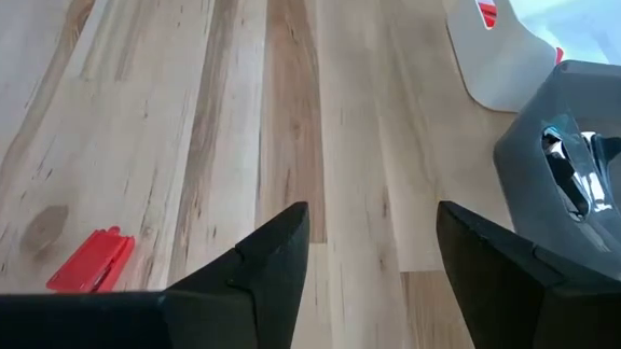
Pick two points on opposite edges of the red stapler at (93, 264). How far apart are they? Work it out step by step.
Real size ≈ 2.5 cm
Opposite edges: (77, 250), (114, 284)
Size in the image = √((114 - 77)² + (284 - 250)²) = 50 px
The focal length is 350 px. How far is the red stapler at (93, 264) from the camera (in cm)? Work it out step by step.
Distance = focal length × real size / size in the image = 350 × 2.5 / 50 = 17.5 cm
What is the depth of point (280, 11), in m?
0.307
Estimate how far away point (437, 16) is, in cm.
34.9
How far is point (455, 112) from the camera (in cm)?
28.8
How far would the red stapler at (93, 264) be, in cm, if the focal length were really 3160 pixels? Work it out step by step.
Distance = focal length × real size / size in the image = 3160 × 2.5 / 50 = 158.0 cm
